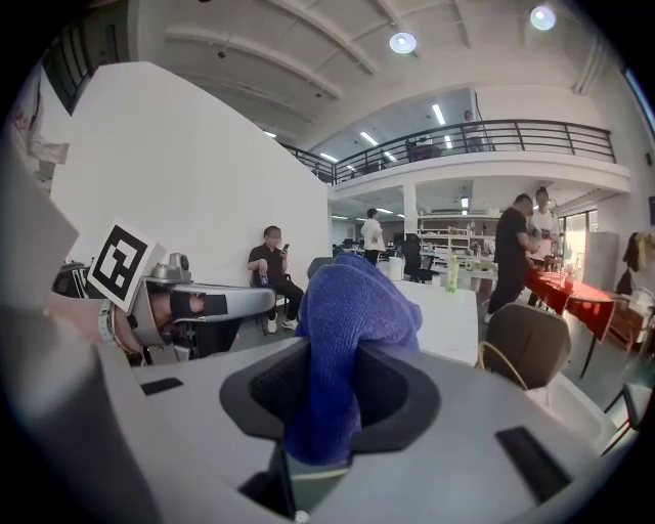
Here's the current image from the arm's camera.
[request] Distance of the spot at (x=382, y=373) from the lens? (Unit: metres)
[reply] 0.069m or so.
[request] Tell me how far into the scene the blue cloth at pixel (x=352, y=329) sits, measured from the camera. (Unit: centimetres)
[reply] It's roughly 8.6cm from the lens.
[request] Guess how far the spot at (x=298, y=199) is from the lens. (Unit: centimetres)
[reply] Roughly 223.0cm.
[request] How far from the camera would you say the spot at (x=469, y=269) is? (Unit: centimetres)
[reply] The camera is 308.7cm from the spot at (x=469, y=269).
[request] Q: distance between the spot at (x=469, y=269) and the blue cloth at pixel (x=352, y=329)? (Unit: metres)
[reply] About 4.545m, straight-line.
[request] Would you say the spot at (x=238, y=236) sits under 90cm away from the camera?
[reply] no
